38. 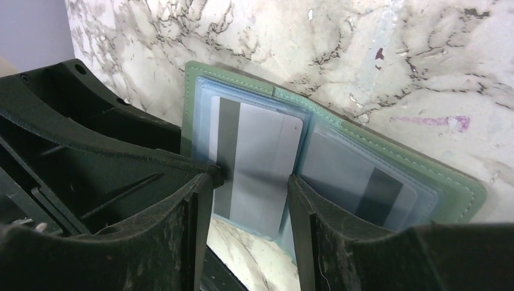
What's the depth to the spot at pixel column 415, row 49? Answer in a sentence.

The distance from the camera to the spot at pixel column 415, row 49 is 0.097 m.

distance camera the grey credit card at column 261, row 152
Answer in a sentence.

In camera coordinates, the grey credit card at column 261, row 152 has a depth of 0.151 m.

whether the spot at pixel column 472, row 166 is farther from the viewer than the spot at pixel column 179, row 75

No.

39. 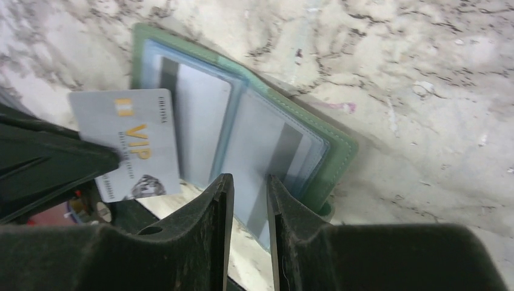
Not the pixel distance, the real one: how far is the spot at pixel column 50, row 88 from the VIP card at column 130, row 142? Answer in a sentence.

A straight line from the spot at pixel column 50, row 88 to the VIP card at column 130, row 142 would be 0.243 m long.

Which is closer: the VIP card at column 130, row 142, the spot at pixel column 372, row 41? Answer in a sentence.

The VIP card at column 130, row 142 and the spot at pixel column 372, row 41 differ in depth, and the closer of them is the spot at pixel column 372, row 41.

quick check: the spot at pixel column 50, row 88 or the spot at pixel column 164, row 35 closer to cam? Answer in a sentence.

Out of the spot at pixel column 50, row 88 and the spot at pixel column 164, row 35, closest to the camera is the spot at pixel column 164, row 35.

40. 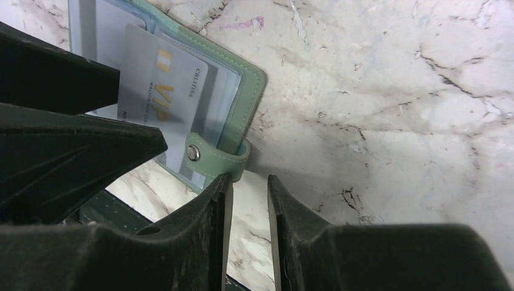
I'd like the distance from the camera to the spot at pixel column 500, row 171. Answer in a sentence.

From the viewpoint of this photo, the spot at pixel column 500, row 171 is 0.100 m away.

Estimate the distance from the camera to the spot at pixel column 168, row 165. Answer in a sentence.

The distance between the camera and the spot at pixel column 168, row 165 comes out to 0.187 m.

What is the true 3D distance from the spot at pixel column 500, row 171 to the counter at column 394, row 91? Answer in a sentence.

The Euclidean distance from the spot at pixel column 500, row 171 to the counter at column 394, row 91 measures 0.050 m.

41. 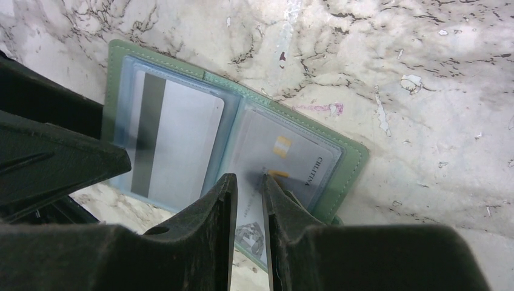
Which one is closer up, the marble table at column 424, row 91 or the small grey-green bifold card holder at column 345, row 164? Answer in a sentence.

Comparing the marble table at column 424, row 91 with the small grey-green bifold card holder at column 345, row 164, the nearer to the camera is the marble table.

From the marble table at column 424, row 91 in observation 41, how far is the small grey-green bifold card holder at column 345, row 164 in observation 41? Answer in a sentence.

The real-world distance between the marble table at column 424, row 91 in observation 41 and the small grey-green bifold card holder at column 345, row 164 in observation 41 is approximately 0.047 m.

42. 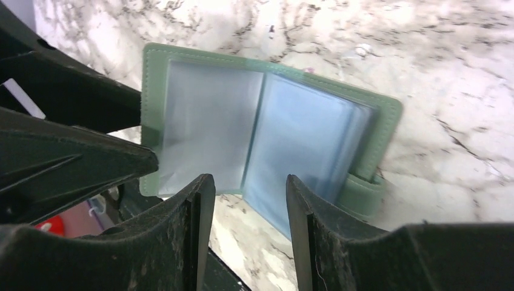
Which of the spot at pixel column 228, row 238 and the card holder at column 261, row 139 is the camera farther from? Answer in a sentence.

Of the spot at pixel column 228, row 238 and the card holder at column 261, row 139, the one with the larger depth is the spot at pixel column 228, row 238.

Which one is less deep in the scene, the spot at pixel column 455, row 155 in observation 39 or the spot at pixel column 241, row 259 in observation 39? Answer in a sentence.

Between the spot at pixel column 455, row 155 in observation 39 and the spot at pixel column 241, row 259 in observation 39, the one closer to the camera is the spot at pixel column 455, row 155 in observation 39.

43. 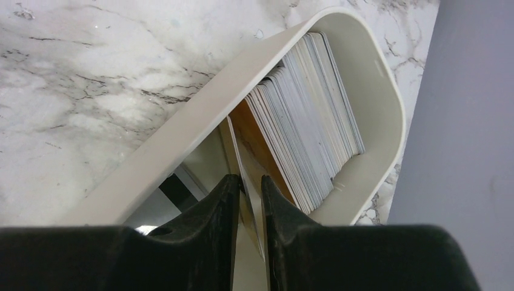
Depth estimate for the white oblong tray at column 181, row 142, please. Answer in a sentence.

The camera is separated from the white oblong tray at column 181, row 142 by 0.110 m.

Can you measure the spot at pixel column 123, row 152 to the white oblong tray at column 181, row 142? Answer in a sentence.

In the real scene, the spot at pixel column 123, row 152 and the white oblong tray at column 181, row 142 are separated by 0.066 m, point to point.

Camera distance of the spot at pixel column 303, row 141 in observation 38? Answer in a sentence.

Seen from the camera, the spot at pixel column 303, row 141 in observation 38 lies at a depth of 0.141 m.

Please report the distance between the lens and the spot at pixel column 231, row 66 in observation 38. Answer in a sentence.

The camera is separated from the spot at pixel column 231, row 66 in observation 38 by 0.173 m.

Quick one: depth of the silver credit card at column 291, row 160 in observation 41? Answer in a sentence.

Relative to the camera, the silver credit card at column 291, row 160 in observation 41 sits at a depth of 0.144 m.

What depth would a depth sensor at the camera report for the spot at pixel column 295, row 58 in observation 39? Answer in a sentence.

Along the camera's viewing axis, the spot at pixel column 295, row 58 in observation 39 is 0.142 m out.

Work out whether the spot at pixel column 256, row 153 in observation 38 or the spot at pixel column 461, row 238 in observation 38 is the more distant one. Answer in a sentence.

Between the spot at pixel column 256, row 153 in observation 38 and the spot at pixel column 461, row 238 in observation 38, the object deeper in the scene is the spot at pixel column 256, row 153 in observation 38.

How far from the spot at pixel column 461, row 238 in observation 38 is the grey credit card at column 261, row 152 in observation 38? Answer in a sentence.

The 3D distance between the grey credit card at column 261, row 152 in observation 38 and the spot at pixel column 461, row 238 in observation 38 comes to 0.122 m.

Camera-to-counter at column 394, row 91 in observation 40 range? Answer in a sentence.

From the lens, the counter at column 394, row 91 in observation 40 is about 0.108 m away.

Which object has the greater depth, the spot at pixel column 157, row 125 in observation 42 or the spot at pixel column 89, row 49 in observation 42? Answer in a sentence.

In terms of distance to the camera, between the spot at pixel column 157, row 125 in observation 42 and the spot at pixel column 89, row 49 in observation 42 the larger belongs to the spot at pixel column 89, row 49 in observation 42.

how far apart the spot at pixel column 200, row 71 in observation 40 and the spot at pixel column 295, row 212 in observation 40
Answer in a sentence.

The actual distance between the spot at pixel column 200, row 71 in observation 40 and the spot at pixel column 295, row 212 in observation 40 is close to 0.098 m.

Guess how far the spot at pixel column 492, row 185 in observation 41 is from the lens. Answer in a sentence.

The distance from the camera to the spot at pixel column 492, row 185 in observation 41 is 0.106 m.

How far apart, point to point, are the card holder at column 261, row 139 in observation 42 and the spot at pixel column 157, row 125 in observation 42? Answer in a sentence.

The direct distance between the card holder at column 261, row 139 in observation 42 and the spot at pixel column 157, row 125 in observation 42 works out to 0.064 m.

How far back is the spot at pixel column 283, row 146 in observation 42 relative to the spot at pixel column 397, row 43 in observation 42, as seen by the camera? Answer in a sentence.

Measured from the camera, the spot at pixel column 283, row 146 in observation 42 sits behind the spot at pixel column 397, row 43 in observation 42 by 0.032 m.

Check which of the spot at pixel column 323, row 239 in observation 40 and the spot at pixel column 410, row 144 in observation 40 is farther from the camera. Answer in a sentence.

Of the spot at pixel column 323, row 239 in observation 40 and the spot at pixel column 410, row 144 in observation 40, the one farther from the camera is the spot at pixel column 410, row 144 in observation 40.

